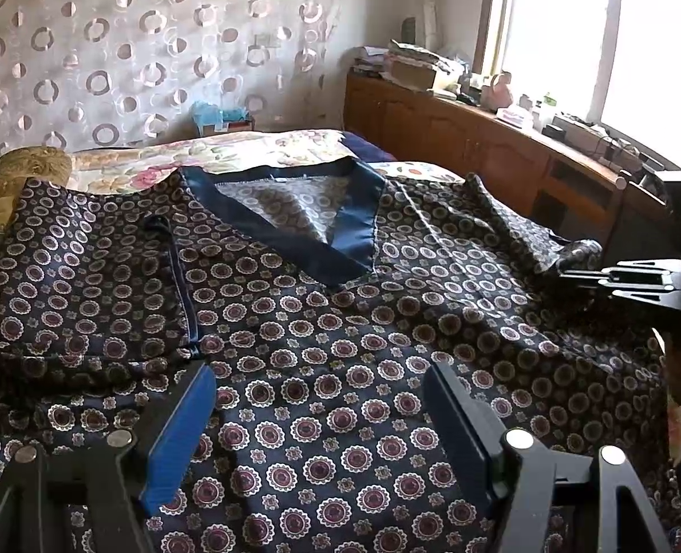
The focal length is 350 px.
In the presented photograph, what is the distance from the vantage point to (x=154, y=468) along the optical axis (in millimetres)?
60

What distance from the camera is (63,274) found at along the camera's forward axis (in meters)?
0.195

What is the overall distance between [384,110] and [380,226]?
178.3cm

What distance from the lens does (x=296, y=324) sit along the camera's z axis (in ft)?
0.721

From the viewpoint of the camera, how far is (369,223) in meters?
0.327

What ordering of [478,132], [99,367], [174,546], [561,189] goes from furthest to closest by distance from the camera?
[478,132] > [561,189] > [99,367] > [174,546]

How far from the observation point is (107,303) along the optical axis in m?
0.200

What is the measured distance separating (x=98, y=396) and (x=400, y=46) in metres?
1.993

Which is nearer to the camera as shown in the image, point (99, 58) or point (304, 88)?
point (99, 58)

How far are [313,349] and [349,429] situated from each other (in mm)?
56

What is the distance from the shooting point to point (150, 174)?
3.165 feet

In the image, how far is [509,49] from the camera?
1531 mm

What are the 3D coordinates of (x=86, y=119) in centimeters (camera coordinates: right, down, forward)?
(-132.4, -84.6, 137.8)

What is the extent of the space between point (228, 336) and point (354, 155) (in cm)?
118.1

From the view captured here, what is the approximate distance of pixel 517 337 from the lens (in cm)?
22.0

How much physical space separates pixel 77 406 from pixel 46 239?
14.0cm

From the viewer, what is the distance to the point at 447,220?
1.141 ft

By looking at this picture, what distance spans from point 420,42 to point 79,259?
222.0 cm

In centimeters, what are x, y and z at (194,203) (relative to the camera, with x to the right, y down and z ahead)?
(-14.2, -7.2, 32.1)

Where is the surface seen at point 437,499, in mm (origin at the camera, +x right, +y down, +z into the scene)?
(48, 105, 139)

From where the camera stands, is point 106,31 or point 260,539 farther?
point 106,31

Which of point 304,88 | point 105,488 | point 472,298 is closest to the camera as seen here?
point 105,488

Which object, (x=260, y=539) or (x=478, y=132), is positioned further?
(x=478, y=132)
